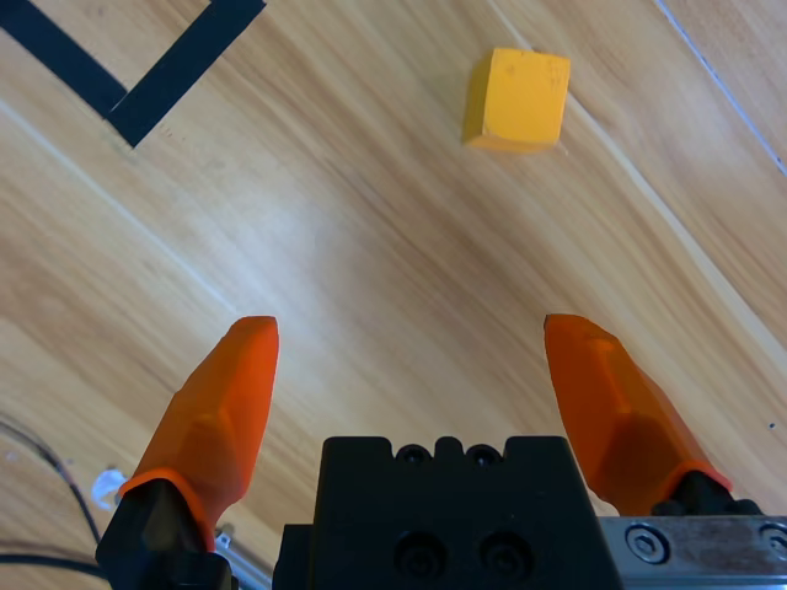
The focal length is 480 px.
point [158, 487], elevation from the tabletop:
19.5 cm
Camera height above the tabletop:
27.5 cm
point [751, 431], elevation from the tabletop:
0.0 cm
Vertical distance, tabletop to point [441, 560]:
21.8 cm
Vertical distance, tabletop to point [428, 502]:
21.1 cm
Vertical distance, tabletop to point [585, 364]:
15.9 cm
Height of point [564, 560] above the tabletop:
22.1 cm
